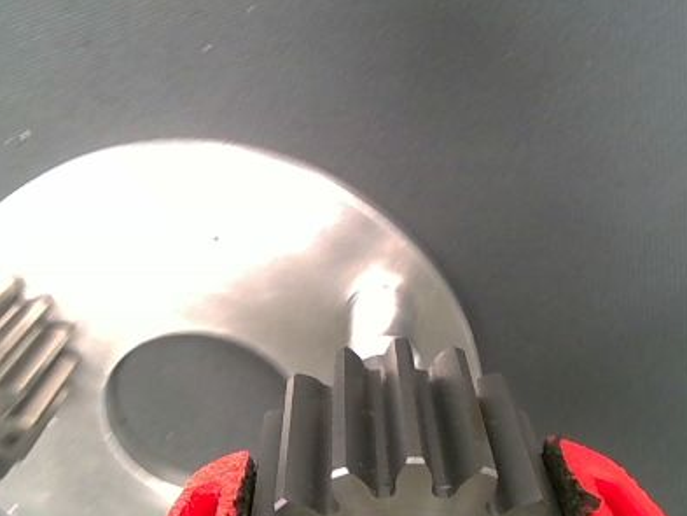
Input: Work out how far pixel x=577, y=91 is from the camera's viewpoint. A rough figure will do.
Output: 14 centimetres
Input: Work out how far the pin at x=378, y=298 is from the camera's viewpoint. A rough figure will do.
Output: 15 centimetres
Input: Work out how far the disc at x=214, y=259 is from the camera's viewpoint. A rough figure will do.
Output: 15 centimetres
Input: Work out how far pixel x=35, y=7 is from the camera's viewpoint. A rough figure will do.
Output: 14 centimetres
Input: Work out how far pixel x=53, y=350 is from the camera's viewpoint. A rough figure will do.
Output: 15 centimetres
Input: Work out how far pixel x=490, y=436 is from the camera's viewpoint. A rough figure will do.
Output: 9 centimetres
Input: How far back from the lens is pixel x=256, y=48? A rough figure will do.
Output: 14 centimetres
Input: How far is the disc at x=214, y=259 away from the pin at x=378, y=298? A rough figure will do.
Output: 4 centimetres
